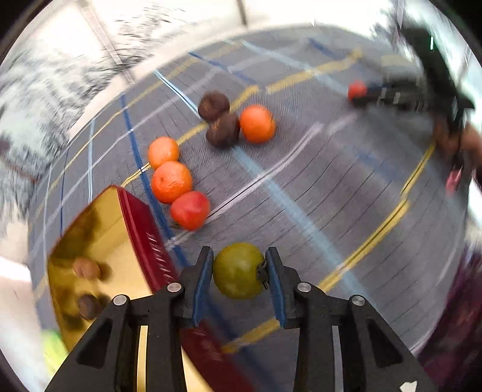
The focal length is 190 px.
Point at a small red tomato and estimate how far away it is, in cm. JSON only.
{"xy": [189, 210], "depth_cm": 14.3}
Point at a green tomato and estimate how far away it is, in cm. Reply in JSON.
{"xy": [235, 266], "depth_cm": 10.9}
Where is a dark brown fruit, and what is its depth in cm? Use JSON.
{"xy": [214, 104], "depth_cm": 19.9}
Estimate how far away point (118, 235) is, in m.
0.178
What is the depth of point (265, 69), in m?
0.245
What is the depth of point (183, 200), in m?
0.144
